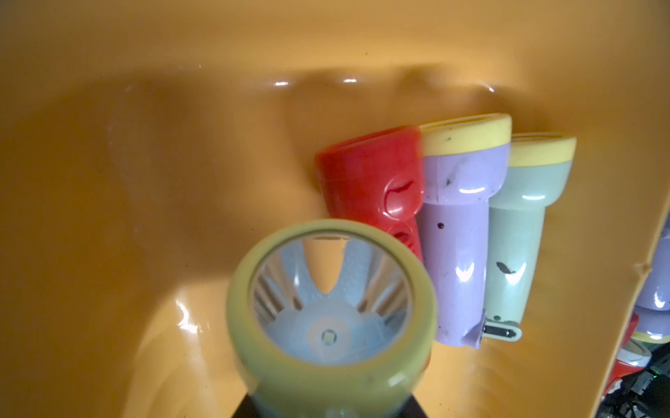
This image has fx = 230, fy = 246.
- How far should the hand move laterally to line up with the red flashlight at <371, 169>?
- 0.016 m to the right.
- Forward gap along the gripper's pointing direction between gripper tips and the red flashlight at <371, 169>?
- 0.024 m.
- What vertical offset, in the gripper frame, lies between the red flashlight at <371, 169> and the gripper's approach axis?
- 0.066 m up.
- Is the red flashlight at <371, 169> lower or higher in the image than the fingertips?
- Higher.
